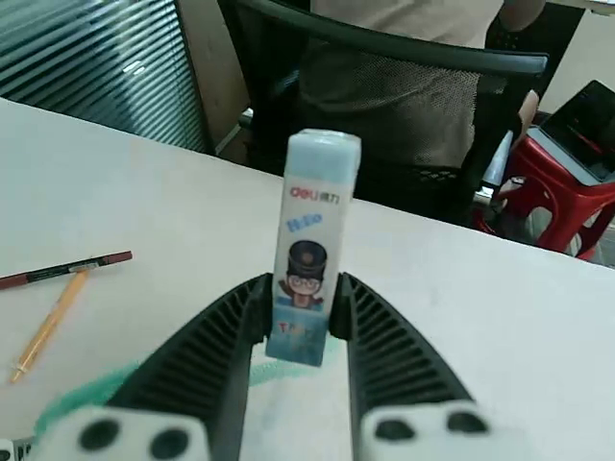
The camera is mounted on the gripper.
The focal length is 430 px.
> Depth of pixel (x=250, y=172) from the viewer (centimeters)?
I'd estimate 58.4 cm.
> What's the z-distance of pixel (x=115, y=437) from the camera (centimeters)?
It's about 7.3 cm away.
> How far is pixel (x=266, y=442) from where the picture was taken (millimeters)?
Roughly 354 mm from the viewpoint.
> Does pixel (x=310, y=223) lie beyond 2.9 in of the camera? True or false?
true
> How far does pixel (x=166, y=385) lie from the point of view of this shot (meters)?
I'd say 0.090 m.
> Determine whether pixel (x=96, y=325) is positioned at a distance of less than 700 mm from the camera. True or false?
true
